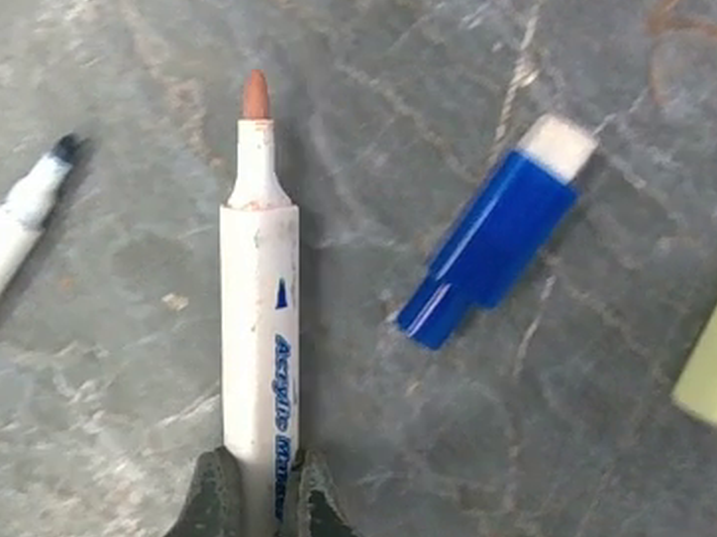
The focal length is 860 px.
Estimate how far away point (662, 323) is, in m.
0.14
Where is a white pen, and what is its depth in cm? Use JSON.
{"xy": [12, 226], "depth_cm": 14.2}
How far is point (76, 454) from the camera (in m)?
0.16
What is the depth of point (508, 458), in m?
0.15
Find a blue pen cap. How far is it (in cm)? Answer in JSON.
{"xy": [513, 213], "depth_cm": 13.0}
